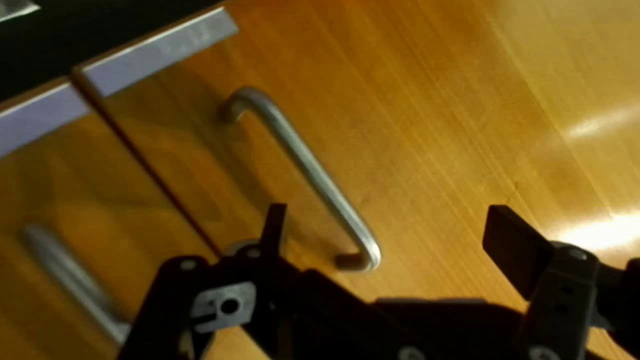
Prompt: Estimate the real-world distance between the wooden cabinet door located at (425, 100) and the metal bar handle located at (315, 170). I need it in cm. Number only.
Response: 13.6

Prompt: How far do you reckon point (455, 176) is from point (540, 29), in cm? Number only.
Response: 23.2

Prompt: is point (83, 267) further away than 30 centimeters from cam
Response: no

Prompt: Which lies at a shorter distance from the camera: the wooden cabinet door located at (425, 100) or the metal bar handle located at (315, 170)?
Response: metal bar handle

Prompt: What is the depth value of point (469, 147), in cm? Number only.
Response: 26.4

